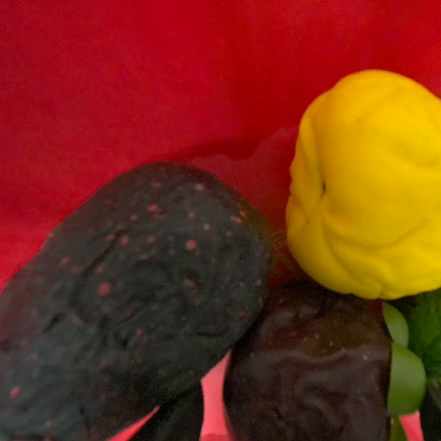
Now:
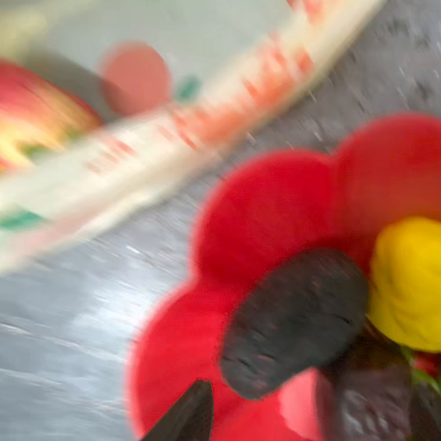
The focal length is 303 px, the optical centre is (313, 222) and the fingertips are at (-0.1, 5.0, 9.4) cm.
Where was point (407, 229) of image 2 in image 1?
[357, 86]
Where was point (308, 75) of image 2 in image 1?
out of view
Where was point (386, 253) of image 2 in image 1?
[318, 137]
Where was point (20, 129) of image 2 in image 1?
out of view
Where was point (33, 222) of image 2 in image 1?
out of view
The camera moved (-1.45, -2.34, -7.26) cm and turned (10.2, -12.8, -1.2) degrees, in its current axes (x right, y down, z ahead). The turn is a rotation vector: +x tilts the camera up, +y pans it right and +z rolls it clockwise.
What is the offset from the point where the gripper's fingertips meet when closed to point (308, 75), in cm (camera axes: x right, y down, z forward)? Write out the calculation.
In image 1: out of view, so can't triangulate
Estimated depth ≈ 12.6 cm
Right of the camera ≈ -0.2 cm
Down from the camera ≈ -5.8 cm
Offset = (right, down, depth) − fingertips = (-0.2, -5.8, 12.6) − (-0.1, 5.0, 9.4) = (-0.1, -10.8, 3.2) cm
Would closing now pinch that exact spot? no
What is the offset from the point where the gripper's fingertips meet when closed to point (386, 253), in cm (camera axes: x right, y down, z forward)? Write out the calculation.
In image 1: (318, 137)
Lens distortion: small
With the camera's turn undone = (318, 137) rotated by (-10.2, 12.8, 1.2) degrees = (387, 192)
Parallax in y = 192 − 253 = -61 px
Pixels from centre = 192 − 222 = -30 px
Depth = (focal length × move down − pixels from centre × move ahead) ÷ parallax = (303 × (-2.34) − (-30) × (-7.26)) ÷ (-61) = (-709.02 − 217.8) ÷ (-61) = -926.82 ÷ (-61) = 15.2 cm
Right of the camera = (x − centre x) × depth ÷ focal length = (386 − 313) × 15.2 ÷ 303 = 3.7 cm
Down from the camera = (y − centre y) × depth ÷ focal length = (253 − 222) × 15.2 ÷ 303 = 1.6 cm
Offset = (right, down, depth) − fingertips = (3.7, 1.6, 15.2) − (-0.1, 5.0, 9.4) = (3.8, -3.4, 5.8) cm
Would closing now pinch that exact spot? no
